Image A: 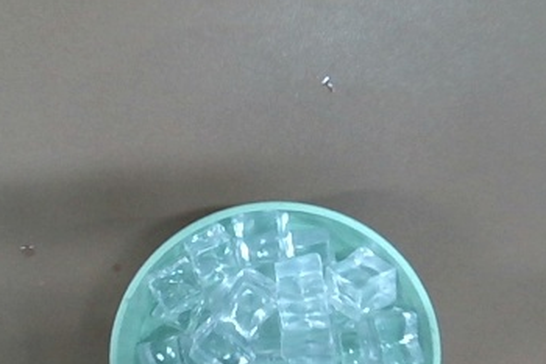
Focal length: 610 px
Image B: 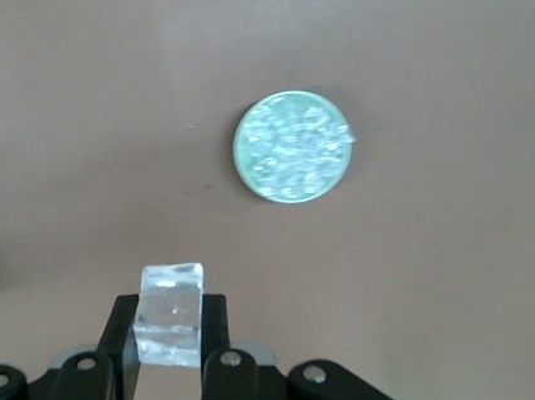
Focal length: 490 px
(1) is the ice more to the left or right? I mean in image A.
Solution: right
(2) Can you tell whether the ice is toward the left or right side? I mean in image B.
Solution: left
